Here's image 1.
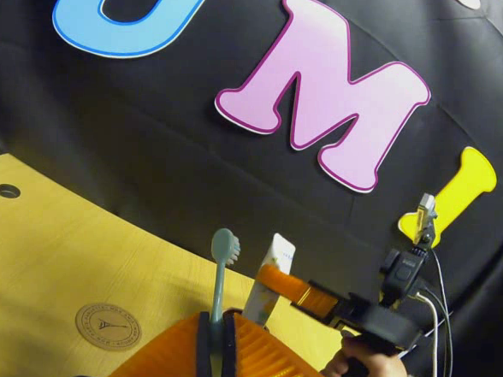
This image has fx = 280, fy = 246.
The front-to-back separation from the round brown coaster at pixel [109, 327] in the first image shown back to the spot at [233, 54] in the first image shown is 0.110 m.
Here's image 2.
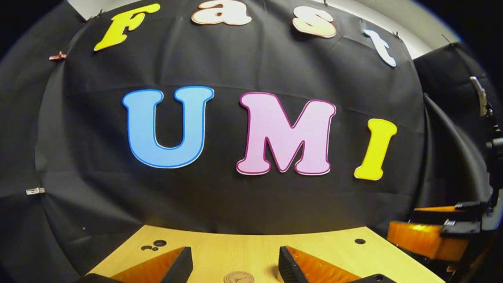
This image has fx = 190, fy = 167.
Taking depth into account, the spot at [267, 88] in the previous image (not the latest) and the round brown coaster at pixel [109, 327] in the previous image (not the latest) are 0.475 m apart.
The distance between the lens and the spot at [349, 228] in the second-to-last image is 0.552 m.
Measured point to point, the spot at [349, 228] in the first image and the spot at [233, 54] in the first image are 0.443 m apart.
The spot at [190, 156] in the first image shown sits 0.472 m from the camera.
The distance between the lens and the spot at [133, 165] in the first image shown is 0.482 m.
